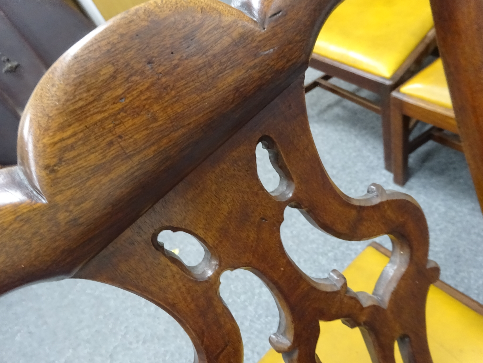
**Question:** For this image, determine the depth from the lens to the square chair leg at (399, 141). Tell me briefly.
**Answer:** About 212 cm.

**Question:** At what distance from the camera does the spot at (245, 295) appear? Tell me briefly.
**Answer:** About 214 cm from the camera.

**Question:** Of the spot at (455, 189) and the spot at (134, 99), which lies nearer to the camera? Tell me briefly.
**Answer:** Closer: the spot at (134, 99)

